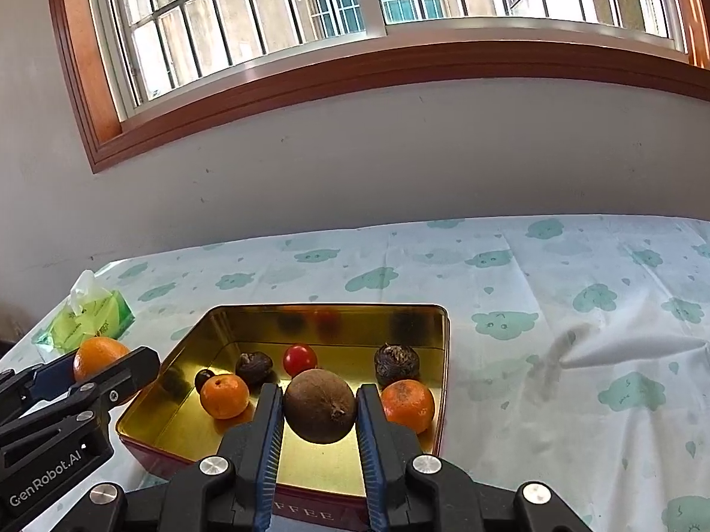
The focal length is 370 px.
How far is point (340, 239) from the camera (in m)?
0.565
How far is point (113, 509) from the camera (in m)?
0.057
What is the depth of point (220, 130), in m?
0.678
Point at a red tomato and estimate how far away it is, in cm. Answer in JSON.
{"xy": [298, 357], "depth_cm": 31.3}
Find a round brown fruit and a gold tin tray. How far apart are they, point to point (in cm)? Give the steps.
Round brown fruit: pixel (319, 398), depth ≈ 10.8 cm
Gold tin tray: pixel (165, 428), depth ≈ 30.1 cm
Difference across the image ≈ 16.3 cm
Depth difference = 30.1 - 10.8 = 19.3 cm
Total distance = sqrt(difference across the image^2 + depth difference^2) = sqrt(16.3^2 + 19.3^2) = 25.3 cm
